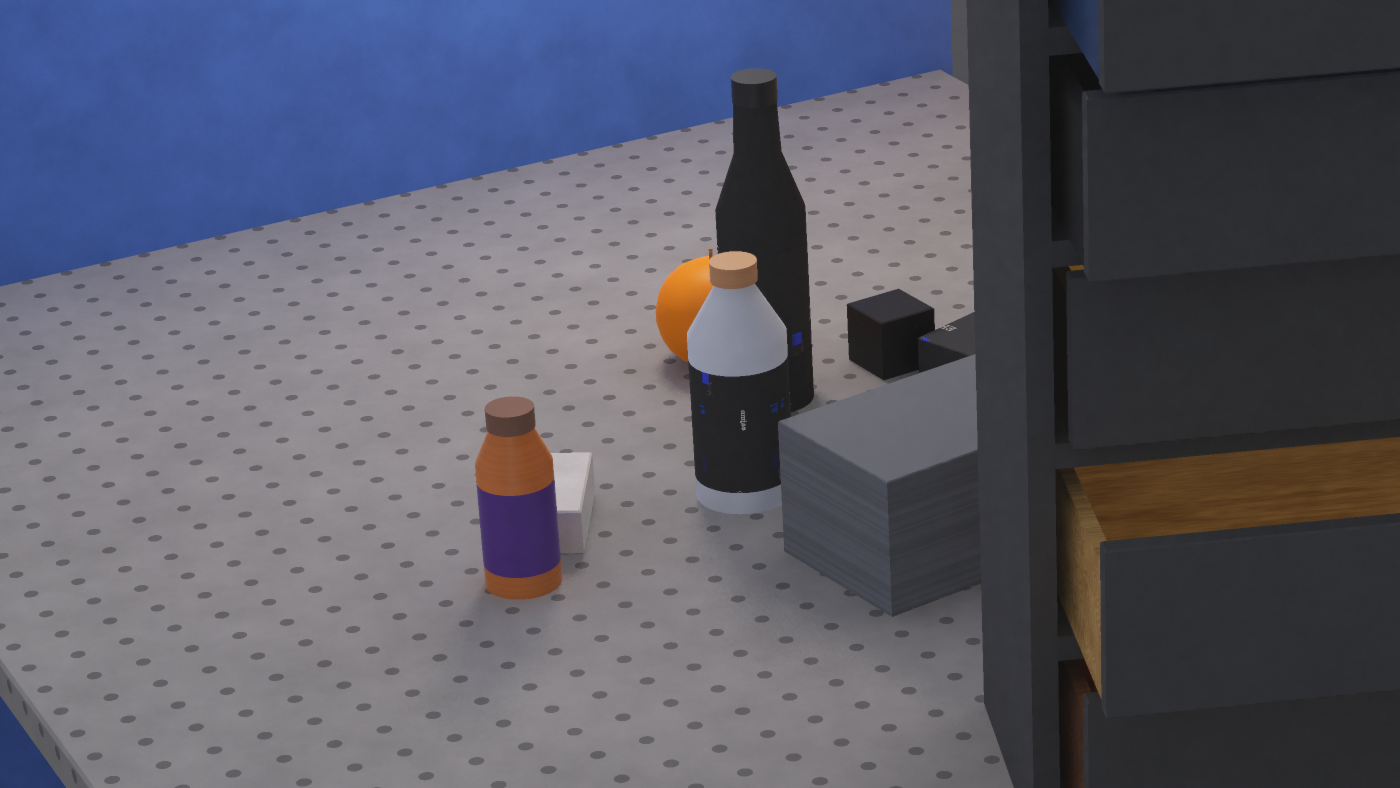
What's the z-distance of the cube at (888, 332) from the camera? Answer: approximately 2.51 m
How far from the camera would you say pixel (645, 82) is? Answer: approximately 2.95 m
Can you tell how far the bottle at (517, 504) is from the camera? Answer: approximately 2.23 m
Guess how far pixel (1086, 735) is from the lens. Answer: approximately 1.90 m
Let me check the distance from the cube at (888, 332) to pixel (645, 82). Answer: approximately 0.52 m
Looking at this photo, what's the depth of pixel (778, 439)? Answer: approximately 2.33 m
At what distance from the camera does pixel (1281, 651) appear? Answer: approximately 1.83 m
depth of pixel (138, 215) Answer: approximately 2.79 m
